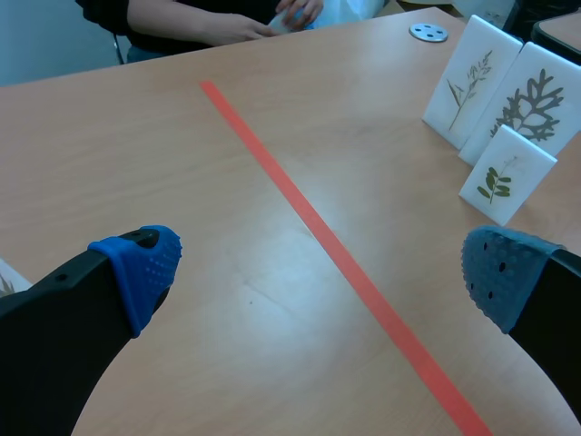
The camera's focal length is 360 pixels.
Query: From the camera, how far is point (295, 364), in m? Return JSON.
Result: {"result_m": 0.291}
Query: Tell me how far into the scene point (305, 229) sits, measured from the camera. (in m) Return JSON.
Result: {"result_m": 0.376}
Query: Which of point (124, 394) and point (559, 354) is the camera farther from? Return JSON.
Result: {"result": "point (124, 394)"}
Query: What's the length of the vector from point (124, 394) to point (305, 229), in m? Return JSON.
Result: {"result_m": 0.217}
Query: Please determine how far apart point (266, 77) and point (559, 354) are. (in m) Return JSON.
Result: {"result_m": 0.545}
